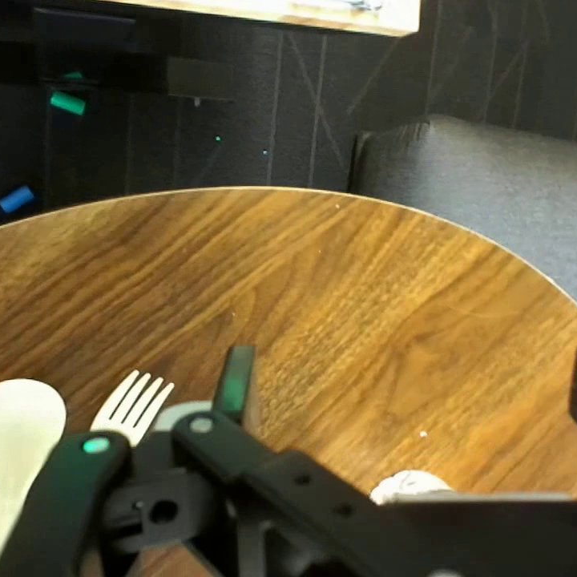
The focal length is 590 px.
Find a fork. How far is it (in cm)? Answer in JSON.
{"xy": [130, 409], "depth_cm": 28.5}
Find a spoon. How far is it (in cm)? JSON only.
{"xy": [19, 413], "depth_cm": 26.4}
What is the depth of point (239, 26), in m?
1.24
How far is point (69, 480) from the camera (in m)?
0.10
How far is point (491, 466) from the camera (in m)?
0.39
